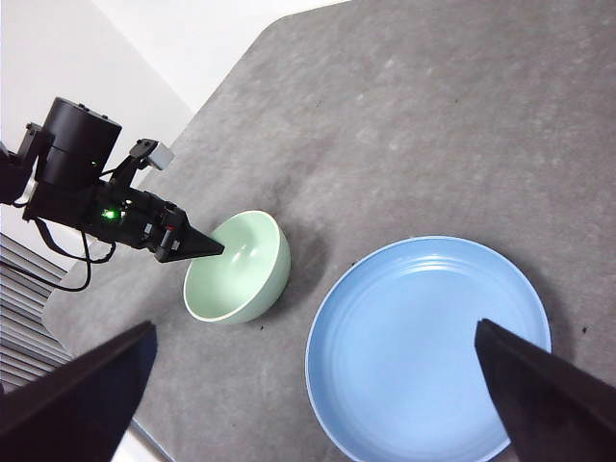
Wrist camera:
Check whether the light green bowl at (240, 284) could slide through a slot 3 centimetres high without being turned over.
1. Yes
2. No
2

